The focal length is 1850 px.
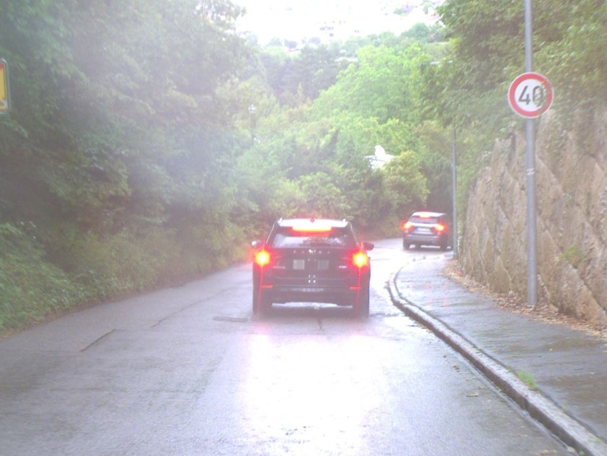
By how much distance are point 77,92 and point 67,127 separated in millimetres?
563

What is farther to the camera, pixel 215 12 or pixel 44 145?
pixel 215 12

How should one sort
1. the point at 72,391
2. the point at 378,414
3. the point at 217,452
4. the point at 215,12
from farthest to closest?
the point at 215,12 > the point at 72,391 > the point at 378,414 > the point at 217,452

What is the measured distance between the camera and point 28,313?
22.4m

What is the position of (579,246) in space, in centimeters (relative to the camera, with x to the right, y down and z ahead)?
(356, 23, 2380)

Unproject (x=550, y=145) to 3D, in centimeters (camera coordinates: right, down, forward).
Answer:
(377, -126, 2821)

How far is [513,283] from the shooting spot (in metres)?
30.8

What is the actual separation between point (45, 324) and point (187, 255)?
19.2 metres

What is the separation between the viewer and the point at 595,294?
2197cm

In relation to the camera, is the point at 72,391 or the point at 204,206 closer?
the point at 72,391

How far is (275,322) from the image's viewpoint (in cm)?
2416

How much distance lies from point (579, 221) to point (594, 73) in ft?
8.16

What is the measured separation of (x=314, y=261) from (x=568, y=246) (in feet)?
12.6

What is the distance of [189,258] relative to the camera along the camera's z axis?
42129 mm

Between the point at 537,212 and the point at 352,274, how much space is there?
4.31m

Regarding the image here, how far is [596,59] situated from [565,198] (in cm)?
494

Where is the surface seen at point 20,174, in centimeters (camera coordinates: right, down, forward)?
(-437, -81, 2854)

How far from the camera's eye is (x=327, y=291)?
86.9 ft

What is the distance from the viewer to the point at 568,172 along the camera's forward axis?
2475 centimetres

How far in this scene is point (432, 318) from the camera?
2580cm

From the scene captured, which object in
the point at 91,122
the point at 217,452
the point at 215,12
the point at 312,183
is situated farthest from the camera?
the point at 312,183

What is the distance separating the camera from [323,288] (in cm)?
2635

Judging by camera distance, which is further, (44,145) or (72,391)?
(44,145)
